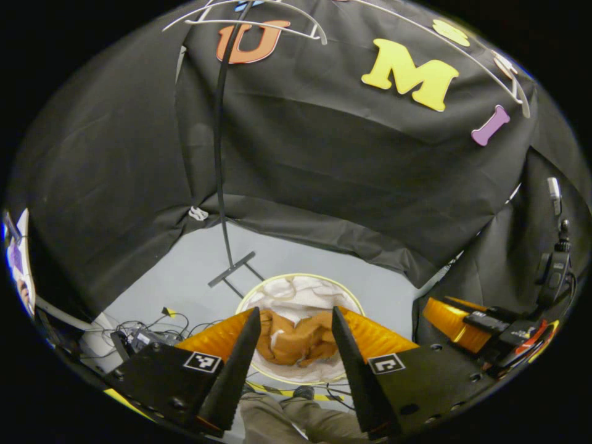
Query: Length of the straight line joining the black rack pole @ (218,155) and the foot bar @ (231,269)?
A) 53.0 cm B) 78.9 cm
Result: B) 78.9 cm
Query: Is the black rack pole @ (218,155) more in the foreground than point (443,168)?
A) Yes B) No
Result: A) Yes
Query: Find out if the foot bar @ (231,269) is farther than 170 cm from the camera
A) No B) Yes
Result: A) No
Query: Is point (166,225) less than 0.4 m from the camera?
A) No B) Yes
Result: A) No
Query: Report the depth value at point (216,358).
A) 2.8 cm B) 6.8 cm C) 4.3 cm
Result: B) 6.8 cm
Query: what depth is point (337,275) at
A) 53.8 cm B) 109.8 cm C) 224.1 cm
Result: B) 109.8 cm
